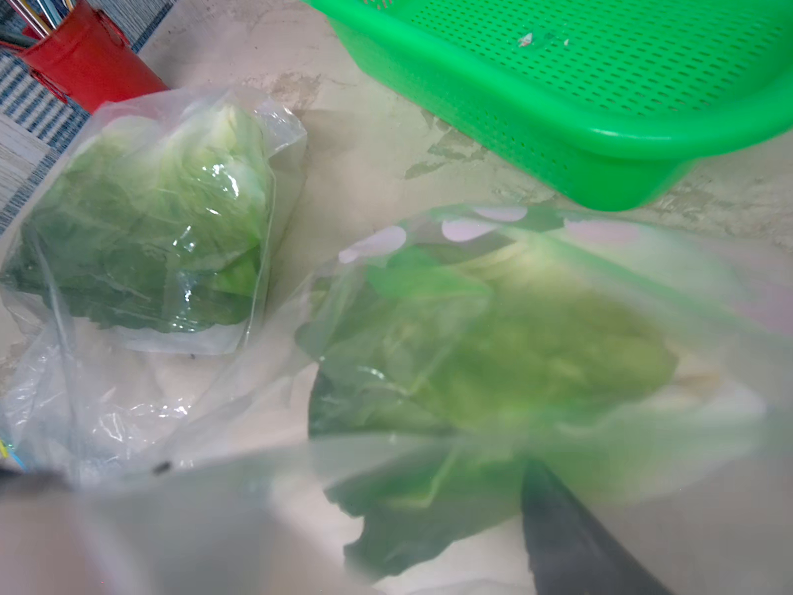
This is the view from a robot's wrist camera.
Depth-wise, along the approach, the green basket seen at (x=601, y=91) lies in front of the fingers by 9 inches.
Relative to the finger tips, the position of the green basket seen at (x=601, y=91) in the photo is higher.
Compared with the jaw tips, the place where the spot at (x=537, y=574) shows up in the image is lower.
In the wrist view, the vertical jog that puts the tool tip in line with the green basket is 4 inches up.
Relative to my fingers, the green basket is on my right.
